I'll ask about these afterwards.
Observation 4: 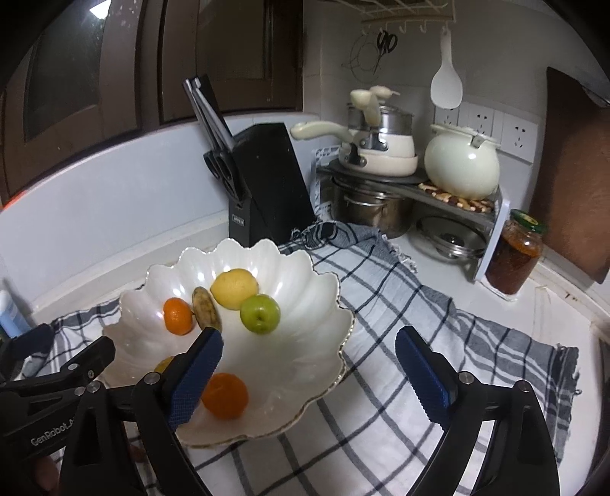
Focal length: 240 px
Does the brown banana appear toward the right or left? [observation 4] left
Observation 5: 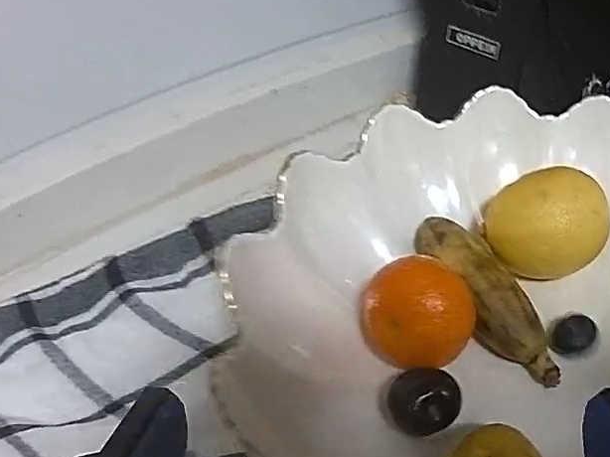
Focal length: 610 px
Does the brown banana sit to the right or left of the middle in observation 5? right
